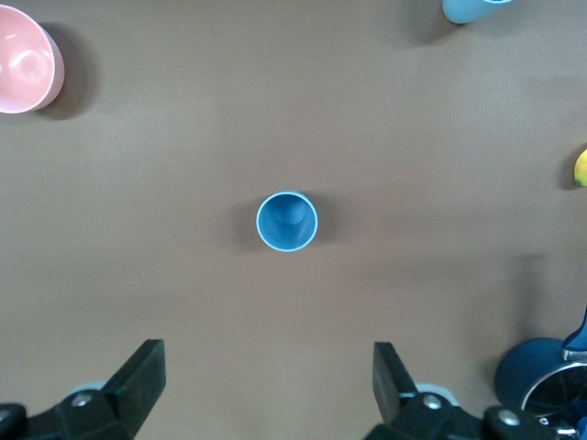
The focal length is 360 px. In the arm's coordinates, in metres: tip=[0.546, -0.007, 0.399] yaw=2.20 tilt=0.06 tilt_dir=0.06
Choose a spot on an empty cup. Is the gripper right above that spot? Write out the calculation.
Empty cup: pixel (287, 221)
Spot straight below the gripper: (294, 217)
Gap right in the image ~ -0.012 m
Gap up in the image ~ -0.006 m
Image right, in the arm's axes = (cos(yaw), sin(yaw)) = (cos(2.20), sin(2.20)) = (-0.589, 0.808)
Image up, in the arm's axes = (-sin(yaw), cos(yaw)) = (-0.808, -0.589)
Move = gap right * image right + gap up * image up = -0.012 * (-0.589, 0.808) + (-0.006) * (-0.808, -0.589) = (0.012, -0.006) m
Target = tip + move = (0.546, -0.007) + (0.012, -0.006) = (0.558, -0.013) m
Distance to move = sqrt(0.012**2 + (-0.006)**2) = 0.013 m
Lined up (within 0.02 m)? 0.013 < 0.02, so yes
